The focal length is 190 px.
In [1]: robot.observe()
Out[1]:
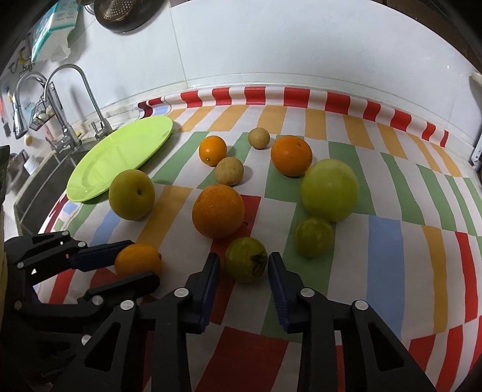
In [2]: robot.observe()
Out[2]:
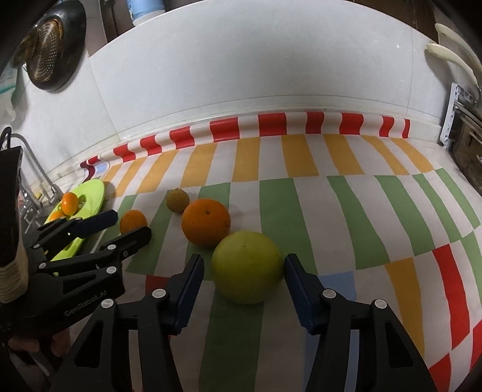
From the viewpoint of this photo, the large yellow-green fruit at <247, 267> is 10.0 centimetres away.
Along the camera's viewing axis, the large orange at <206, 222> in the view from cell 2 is 14.1 centimetres out.
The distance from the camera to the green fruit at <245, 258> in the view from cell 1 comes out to 11.0 centimetres.
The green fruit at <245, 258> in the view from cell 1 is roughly 2.7 centimetres across.
